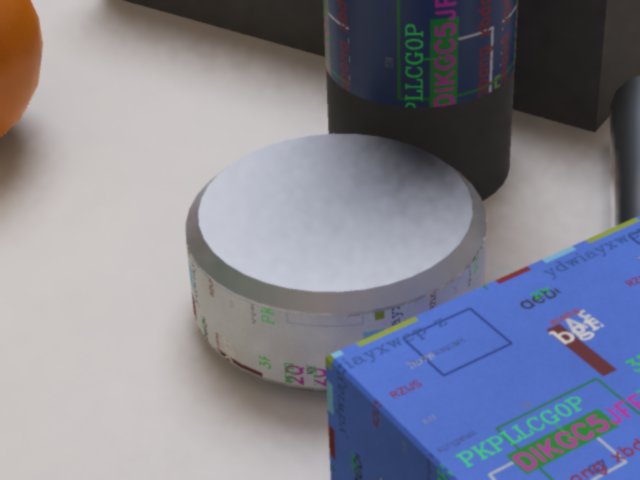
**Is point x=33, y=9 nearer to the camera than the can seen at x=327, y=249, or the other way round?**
The can seen at x=327, y=249.

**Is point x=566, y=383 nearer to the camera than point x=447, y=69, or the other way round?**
Point x=566, y=383.

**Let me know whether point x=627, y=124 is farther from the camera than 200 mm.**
Yes.

